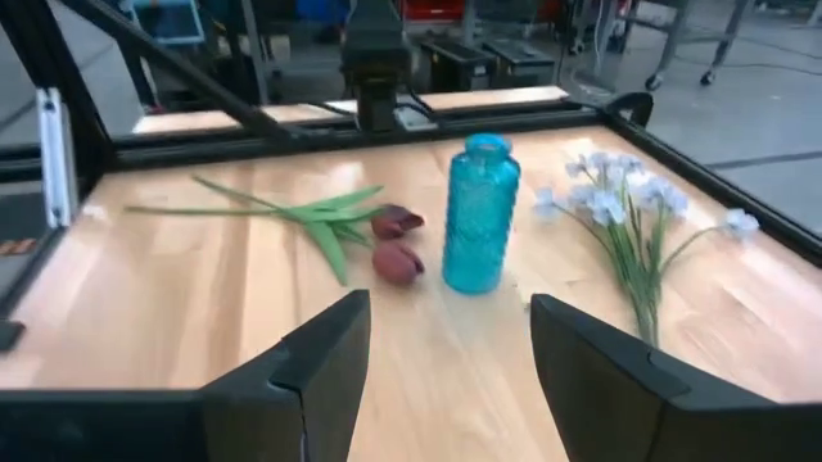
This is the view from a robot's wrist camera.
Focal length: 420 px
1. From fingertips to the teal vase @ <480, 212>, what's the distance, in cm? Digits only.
21.2
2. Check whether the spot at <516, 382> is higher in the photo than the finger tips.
no
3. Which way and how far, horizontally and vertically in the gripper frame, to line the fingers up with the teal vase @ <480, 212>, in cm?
4.1 to the right, 4.0 down
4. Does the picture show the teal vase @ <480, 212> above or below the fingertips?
above
